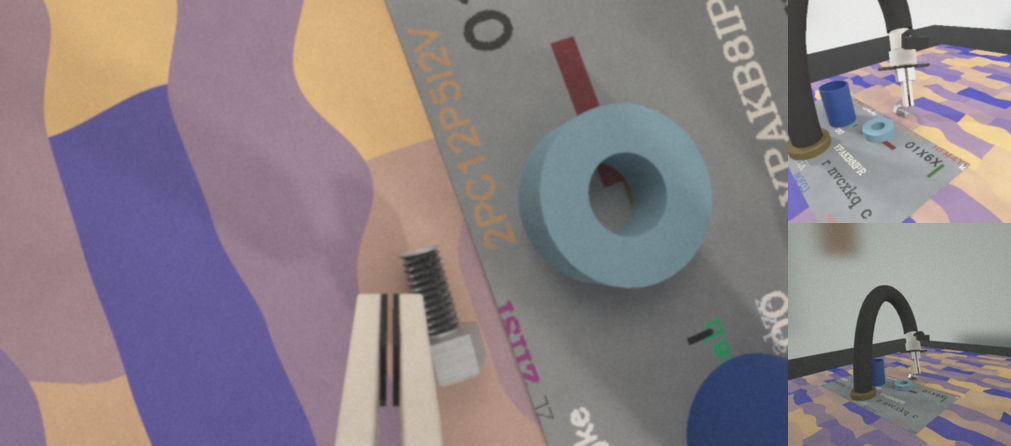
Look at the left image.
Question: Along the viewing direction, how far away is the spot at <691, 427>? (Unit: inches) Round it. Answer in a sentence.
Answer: Relative to the camera, the spot at <691, 427> sits at a depth of 7in.

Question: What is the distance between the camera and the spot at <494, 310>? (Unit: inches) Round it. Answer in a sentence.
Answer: In camera coordinates, the spot at <494, 310> has a depth of 7in.

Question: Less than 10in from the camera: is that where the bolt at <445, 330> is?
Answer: yes

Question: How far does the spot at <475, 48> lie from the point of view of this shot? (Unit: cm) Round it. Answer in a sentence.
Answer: From the viewpoint of this photo, the spot at <475, 48> is 17cm away.

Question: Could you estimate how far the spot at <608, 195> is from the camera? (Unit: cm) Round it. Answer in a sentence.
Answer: Measured from the camera, the spot at <608, 195> is 18cm away.

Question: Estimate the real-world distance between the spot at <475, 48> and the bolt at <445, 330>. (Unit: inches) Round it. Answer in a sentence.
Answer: The estimated distance from the bolt at <445, 330> to the spot at <475, 48> is 5in.

